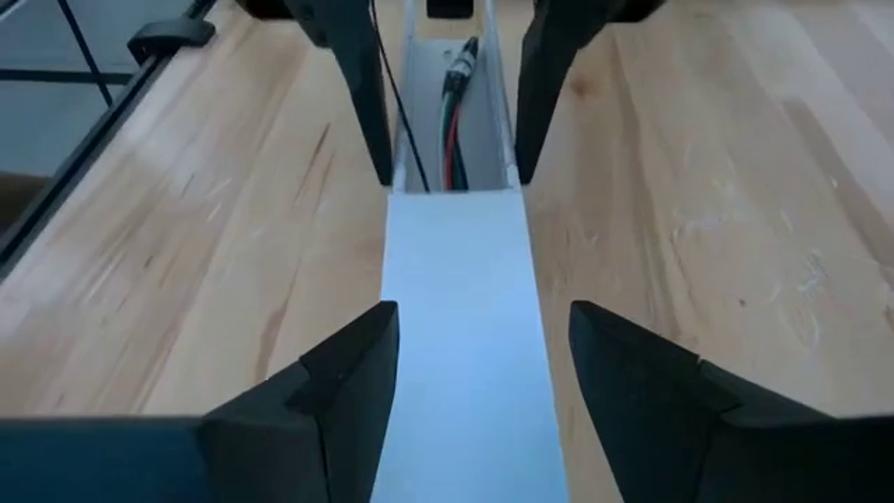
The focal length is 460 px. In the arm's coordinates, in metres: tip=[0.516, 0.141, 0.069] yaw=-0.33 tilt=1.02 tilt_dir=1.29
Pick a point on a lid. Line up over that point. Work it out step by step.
Lid: at (461, 322)
Going straight down, the gripper lands at: (489, 370)
Gap right in the image ≈ -0.007 m
Gap up in the image ≈ 0.015 m
Image right, in the arm's axes = (cos(yaw), sin(yaw)) = (cos(-0.33), sin(-0.33)) = (0.946, -0.324)
Image up, in the arm's axes = (-sin(yaw), cos(yaw)) = (0.324, 0.946)
Move = gap right · image right + gap up · image up = -0.007 · (0.946, -0.324) + 0.015 · (0.324, 0.946) = (-0.002, 0.016) m
Goal = tip + move = (0.516, 0.141) + (-0.002, 0.016) = (0.514, 0.157) m
Distance to move = √((-0.002)² + 0.016²) = 0.016 m
Already lined up (within 0.02 m)? 0.016 < 0.02, so yes
